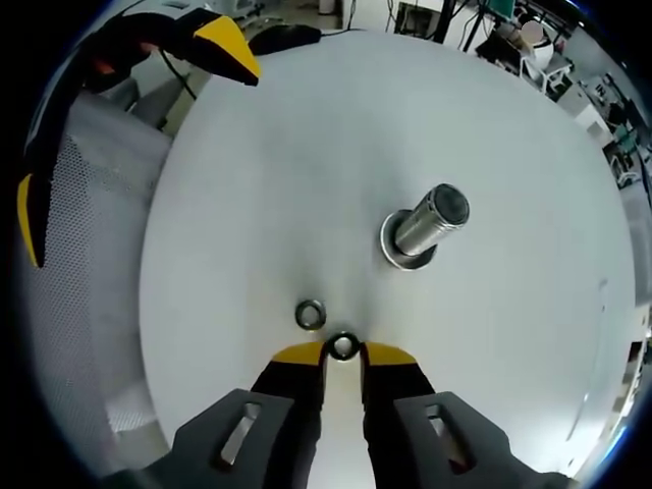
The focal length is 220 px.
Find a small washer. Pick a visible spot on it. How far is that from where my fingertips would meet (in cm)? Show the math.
Where the fingertips would meet: at (341, 347), depth ≈ 12.5 cm
Small washer: at (309, 306), depth ≈ 12.7 cm
Ahead = object depth - fingertip depth = 12.7 - 12.5 = 0.2 cm
Right of the fingertips ≈ -2.0 cm
Down from the fingertips ≈ -2.7 cm
Straight-line distance = √(ahead² + right² + down²) = √(0.2² + (-2.0)² + (-2.7)²) = 3.4 cm
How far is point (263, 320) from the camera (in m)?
0.126
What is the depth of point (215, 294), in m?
0.130
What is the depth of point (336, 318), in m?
0.126
